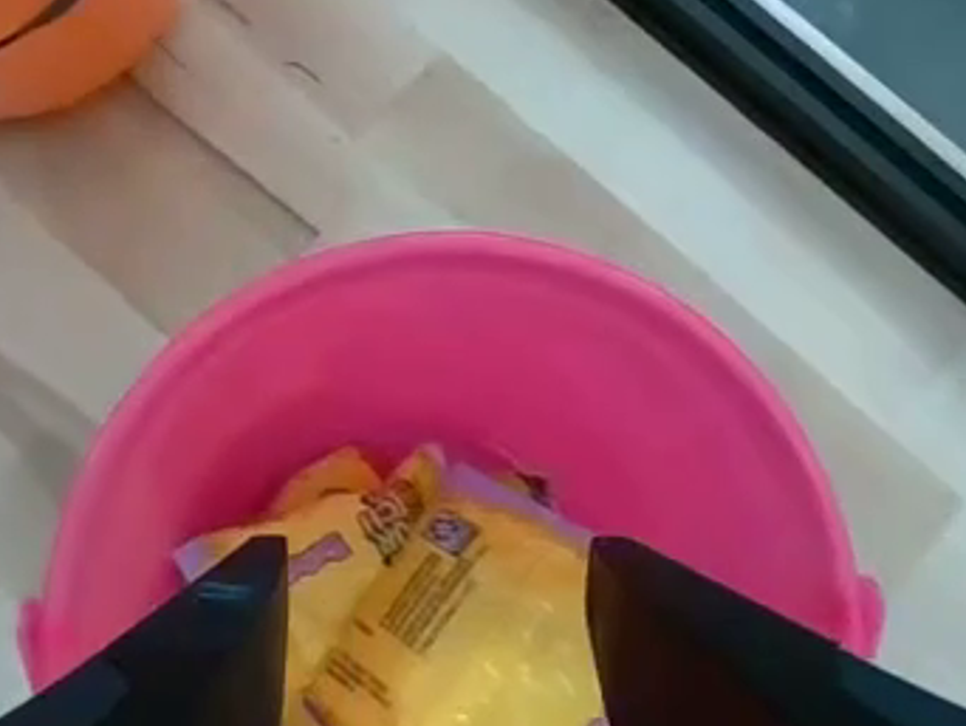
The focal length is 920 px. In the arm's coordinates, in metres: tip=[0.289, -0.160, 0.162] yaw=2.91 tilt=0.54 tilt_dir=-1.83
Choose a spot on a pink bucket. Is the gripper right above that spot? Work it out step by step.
Pink bucket: pixel (487, 346)
Spot straight below the gripper: (412, 593)
Offset right in the image ~ 0.016 m
Offset up in the image ~ 0.054 m
Image right, in the arm's axes = (cos(yaw), sin(yaw)) = (cos(2.91), sin(2.91)) = (-0.973, 0.230)
Image up, in the arm's axes = (-sin(yaw), cos(yaw)) = (-0.230, -0.973)
Move = offset right * image right + offset up * image up = 0.016 * (-0.973, 0.230) + 0.054 * (-0.230, -0.973) = (-0.028, -0.049) m
Target = tip + move = (0.289, -0.160) + (-0.028, -0.049) = (0.261, -0.209) m
Distance to move = sqrt((-0.028)**2 + (-0.049)**2) = 0.056 m
Lined up (within 0.02 m)? 0.056 >= 0.02, so no
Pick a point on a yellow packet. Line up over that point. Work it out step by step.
Yellow packet: pixel (456, 704)
Spot straight below the gripper: (412, 593)
Offset right in the image ~ 0.010 m
Offset up in the image ~ -0.024 m
Image right, in the arm's axes = (cos(yaw), sin(yaw)) = (cos(2.91), sin(2.91)) = (-0.973, 0.230)
Image up, in the arm's axes = (-sin(yaw), cos(yaw)) = (-0.230, -0.973)
Move = offset right * image right + offset up * image up = 0.010 * (-0.973, 0.230) + (-0.024) * (-0.230, -0.973) = (-0.004, 0.026) m
Target = tip + move = (0.289, -0.160) + (-0.004, 0.026) = (0.285, -0.134) m
Distance to move = sqrt((-0.004)**2 + 0.026**2) = 0.026 m
Already lined up (within 0.02 m)? 0.026 >= 0.02, so no
